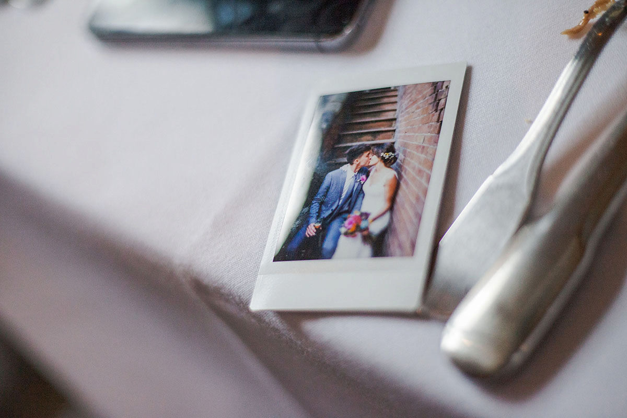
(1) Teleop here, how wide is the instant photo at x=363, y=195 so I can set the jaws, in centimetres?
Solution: Around 5.1 centimetres across.
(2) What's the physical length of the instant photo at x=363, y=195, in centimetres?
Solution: Roughly 8.7 centimetres at its longest.
